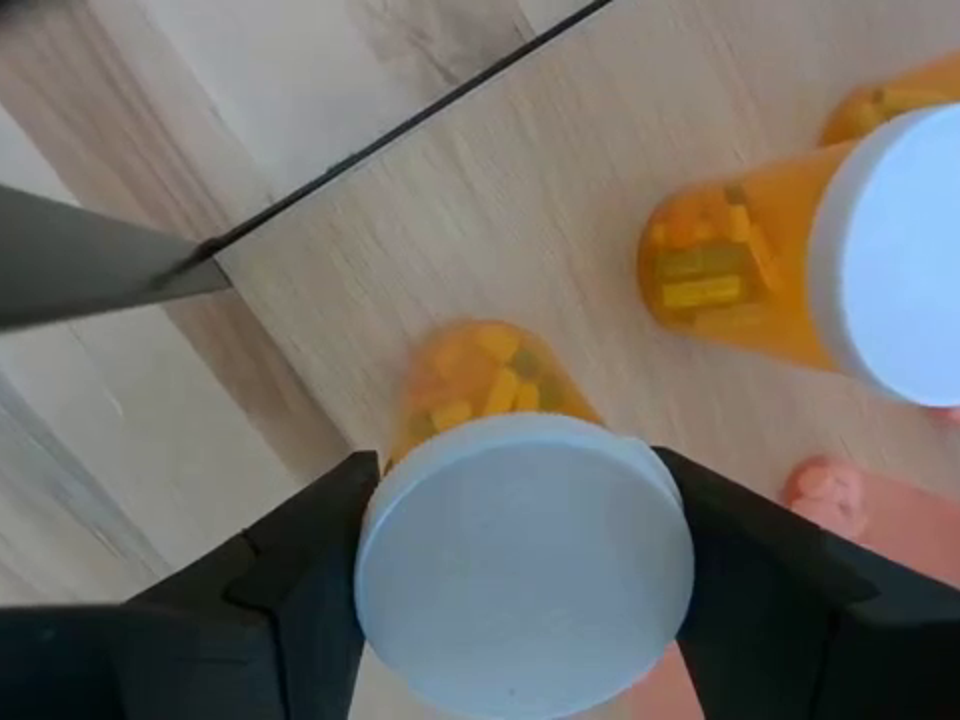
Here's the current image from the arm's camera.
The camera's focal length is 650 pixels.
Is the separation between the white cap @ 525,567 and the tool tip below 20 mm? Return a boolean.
false
